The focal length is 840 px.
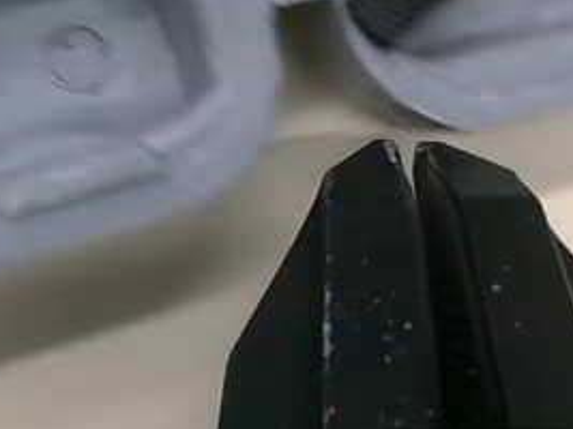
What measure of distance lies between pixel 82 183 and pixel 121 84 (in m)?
0.014

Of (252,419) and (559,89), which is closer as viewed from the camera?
(252,419)

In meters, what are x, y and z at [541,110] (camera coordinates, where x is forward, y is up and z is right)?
(0.105, 0.013, 0.033)

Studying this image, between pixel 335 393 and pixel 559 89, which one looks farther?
pixel 559 89

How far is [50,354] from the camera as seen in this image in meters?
0.103

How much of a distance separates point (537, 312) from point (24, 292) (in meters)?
0.062

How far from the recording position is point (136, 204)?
0.092 metres

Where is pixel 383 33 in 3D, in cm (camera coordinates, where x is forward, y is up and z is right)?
(9.5, 2.1, 1.1)

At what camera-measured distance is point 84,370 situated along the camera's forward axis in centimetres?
10.3

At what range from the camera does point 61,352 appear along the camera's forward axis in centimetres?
10.3

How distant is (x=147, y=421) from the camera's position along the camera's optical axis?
105 millimetres

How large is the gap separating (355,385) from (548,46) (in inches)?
2.52

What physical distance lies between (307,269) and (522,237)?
1.9 cm

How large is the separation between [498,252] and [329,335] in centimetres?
1.7

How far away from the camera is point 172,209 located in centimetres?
9.2

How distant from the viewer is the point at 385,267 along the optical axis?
7.0 cm

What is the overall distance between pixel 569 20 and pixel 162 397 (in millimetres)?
72

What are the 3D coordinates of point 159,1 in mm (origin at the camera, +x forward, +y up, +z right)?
(100, 26, -15)

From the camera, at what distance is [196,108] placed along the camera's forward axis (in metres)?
0.093

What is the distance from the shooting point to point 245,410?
0.206ft
